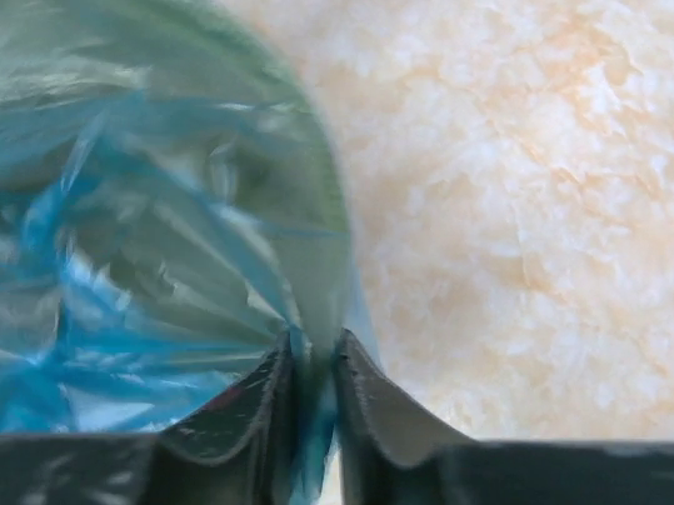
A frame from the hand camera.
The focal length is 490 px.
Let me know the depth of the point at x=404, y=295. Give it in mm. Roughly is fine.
424 millimetres
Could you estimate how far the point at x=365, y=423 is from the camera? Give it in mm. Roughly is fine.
78 millimetres
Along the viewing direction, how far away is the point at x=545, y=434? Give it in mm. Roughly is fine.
408 millimetres
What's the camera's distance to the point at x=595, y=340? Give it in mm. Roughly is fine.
411 millimetres
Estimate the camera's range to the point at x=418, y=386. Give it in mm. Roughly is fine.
417 millimetres
